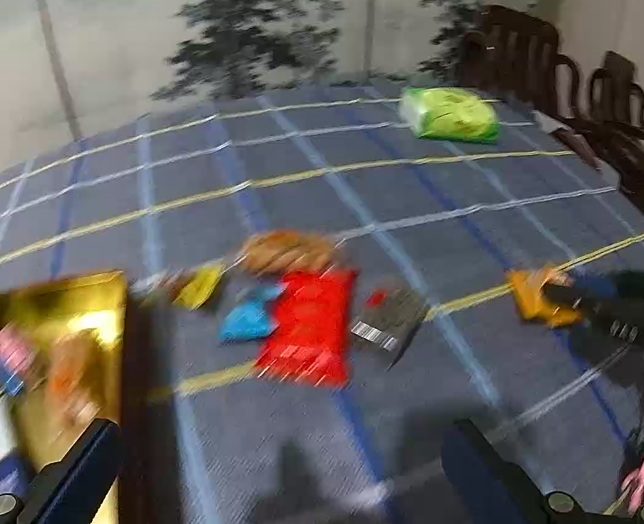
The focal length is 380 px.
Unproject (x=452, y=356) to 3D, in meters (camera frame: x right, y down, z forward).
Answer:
(0.099, 0.068, 0.266)

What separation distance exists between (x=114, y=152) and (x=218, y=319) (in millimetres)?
362

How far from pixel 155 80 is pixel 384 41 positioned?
2.556 ft

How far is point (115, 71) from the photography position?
0.864 m

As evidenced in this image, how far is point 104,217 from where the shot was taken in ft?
1.207

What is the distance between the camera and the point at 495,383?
25.1 centimetres

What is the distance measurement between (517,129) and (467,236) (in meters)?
0.406

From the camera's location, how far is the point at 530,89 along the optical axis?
136.5 cm

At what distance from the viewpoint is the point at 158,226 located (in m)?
0.356

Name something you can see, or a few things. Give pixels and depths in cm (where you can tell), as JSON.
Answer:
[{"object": "yellow packet", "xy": [201, 285], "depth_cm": 27.9}, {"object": "orange packet", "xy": [532, 295], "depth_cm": 29.9}, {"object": "checked blue tablecloth", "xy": [409, 201], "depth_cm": 40.4}, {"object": "red packet", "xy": [310, 325], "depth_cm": 26.4}, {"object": "gold tin", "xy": [113, 338]}, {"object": "blue packet", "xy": [245, 318], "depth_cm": 25.5}]

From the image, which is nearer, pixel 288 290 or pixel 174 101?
pixel 288 290

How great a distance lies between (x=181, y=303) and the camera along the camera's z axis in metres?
0.281

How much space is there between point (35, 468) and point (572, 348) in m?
0.435

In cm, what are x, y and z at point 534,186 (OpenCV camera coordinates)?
(29.7, -11.3, 46.7)

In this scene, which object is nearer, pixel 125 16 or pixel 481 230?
pixel 481 230

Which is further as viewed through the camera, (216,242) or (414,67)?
(414,67)

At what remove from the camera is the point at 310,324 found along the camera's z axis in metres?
0.264

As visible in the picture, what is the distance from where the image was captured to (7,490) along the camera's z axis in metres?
0.145
